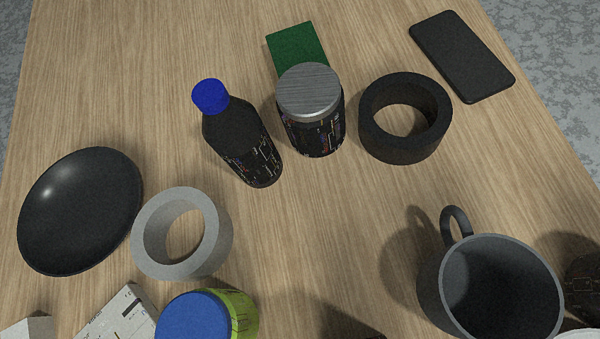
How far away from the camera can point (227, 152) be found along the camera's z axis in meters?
0.315

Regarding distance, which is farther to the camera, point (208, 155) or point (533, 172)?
point (208, 155)

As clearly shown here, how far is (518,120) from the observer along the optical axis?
40.0cm

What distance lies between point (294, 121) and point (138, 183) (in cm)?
22.8

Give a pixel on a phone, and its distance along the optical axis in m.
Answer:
(461,57), 0.437 m

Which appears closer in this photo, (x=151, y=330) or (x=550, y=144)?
(x=151, y=330)

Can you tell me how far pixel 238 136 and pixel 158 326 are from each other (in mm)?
185

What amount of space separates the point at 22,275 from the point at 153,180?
211 mm

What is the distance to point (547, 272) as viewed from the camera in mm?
250

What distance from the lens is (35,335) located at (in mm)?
367

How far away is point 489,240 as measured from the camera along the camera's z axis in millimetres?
277

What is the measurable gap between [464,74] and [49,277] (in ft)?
2.025

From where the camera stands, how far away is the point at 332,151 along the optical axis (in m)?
0.412

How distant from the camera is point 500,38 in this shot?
448mm

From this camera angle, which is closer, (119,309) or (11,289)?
(119,309)

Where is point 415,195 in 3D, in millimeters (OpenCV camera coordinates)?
(141, 31, 385)

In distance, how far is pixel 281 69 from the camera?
443mm

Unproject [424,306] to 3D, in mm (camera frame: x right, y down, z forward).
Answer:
(127, 140, 322)

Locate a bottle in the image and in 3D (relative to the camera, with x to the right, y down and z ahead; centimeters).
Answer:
(237, 134), at (-6.0, -3.3, 30.1)

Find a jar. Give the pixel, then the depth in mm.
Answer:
[312, 108], 329 mm
